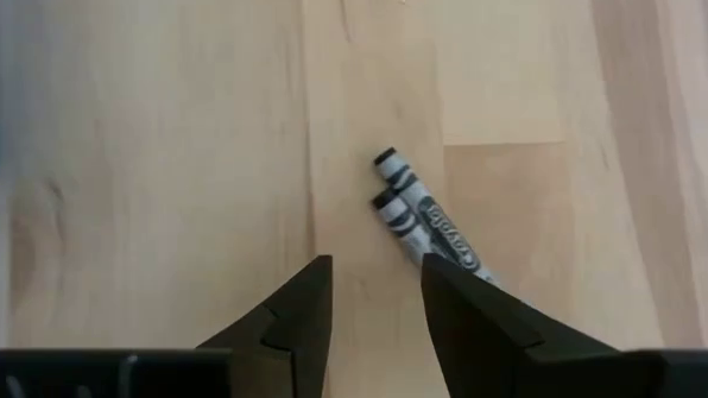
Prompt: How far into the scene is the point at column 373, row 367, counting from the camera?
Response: 12.2 cm

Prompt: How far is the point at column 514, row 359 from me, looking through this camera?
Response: 6.1 cm

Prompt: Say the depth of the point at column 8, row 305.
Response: 10.9 cm

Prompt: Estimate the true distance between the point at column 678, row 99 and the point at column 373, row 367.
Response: 15.3 cm

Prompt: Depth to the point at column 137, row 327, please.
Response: 11.4 cm

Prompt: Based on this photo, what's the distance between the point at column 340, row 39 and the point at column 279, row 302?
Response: 9.6 cm

